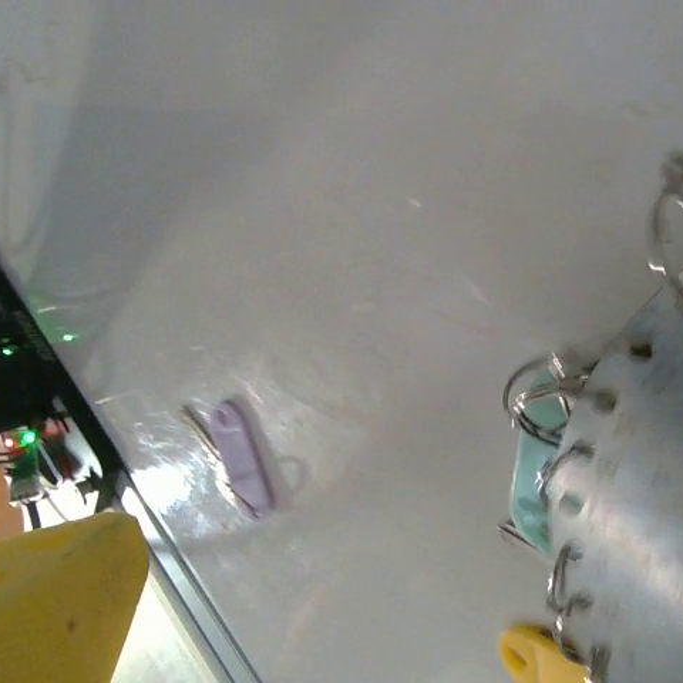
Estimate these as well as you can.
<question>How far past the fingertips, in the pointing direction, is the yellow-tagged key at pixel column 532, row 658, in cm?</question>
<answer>2.5cm</answer>
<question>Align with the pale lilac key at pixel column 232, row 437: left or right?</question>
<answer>Left</answer>
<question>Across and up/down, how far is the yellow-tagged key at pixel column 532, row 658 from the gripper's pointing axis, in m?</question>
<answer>0.030m to the right, 0.069m down</answer>
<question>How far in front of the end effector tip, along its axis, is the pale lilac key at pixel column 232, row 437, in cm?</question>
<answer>10.9cm</answer>
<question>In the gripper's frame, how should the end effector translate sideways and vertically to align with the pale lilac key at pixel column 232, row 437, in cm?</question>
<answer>7.4cm to the left, 6.0cm down</answer>
